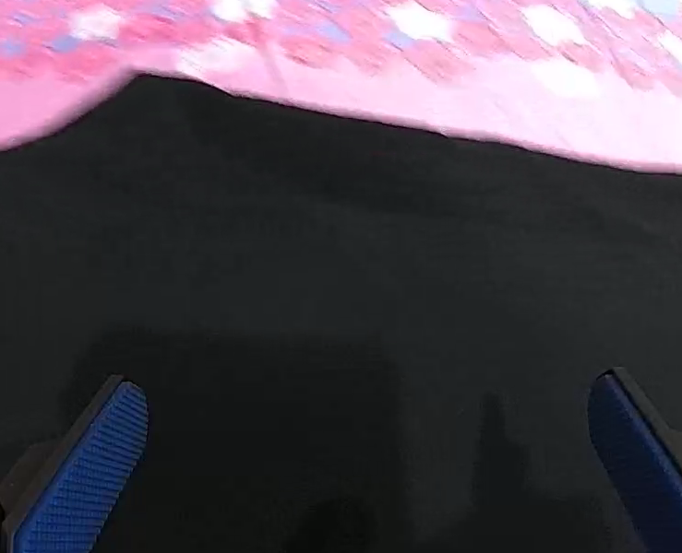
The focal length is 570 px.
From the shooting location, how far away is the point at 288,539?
0.144 metres

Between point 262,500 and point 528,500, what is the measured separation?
3.04 inches

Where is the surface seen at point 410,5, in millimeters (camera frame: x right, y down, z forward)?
(44, -175, 337)

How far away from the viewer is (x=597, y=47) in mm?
329

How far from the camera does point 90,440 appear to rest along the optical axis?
0.304 ft

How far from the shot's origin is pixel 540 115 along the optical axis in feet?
0.925

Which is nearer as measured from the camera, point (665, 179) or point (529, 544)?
point (529, 544)

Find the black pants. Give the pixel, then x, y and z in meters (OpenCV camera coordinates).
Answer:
[331, 270], at (-0.003, -0.002, 0.188)

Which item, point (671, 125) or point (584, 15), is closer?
point (671, 125)

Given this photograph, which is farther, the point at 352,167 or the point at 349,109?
the point at 349,109

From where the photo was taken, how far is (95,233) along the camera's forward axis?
188 mm

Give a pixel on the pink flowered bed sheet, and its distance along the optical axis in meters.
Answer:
(460, 86), 0.291 meters

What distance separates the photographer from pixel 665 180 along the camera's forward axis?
236 mm

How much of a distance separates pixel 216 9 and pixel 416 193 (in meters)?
0.203

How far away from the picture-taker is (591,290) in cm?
19.2

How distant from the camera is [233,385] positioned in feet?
0.538

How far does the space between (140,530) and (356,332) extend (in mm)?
89

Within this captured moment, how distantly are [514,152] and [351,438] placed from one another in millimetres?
141

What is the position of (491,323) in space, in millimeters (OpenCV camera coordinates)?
(49, 16, 183)
